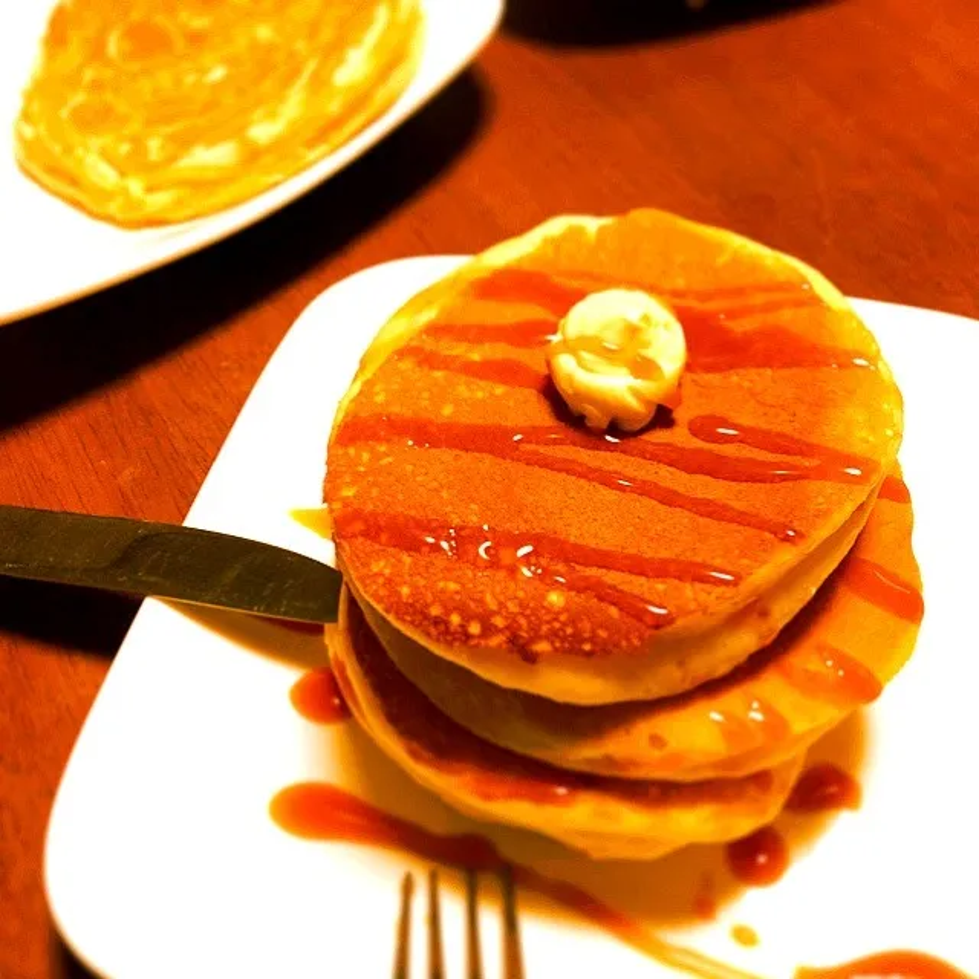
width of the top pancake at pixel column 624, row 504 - 0.113 m.
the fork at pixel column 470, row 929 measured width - 0.023 m.
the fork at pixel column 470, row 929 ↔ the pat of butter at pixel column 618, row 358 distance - 0.114 m.
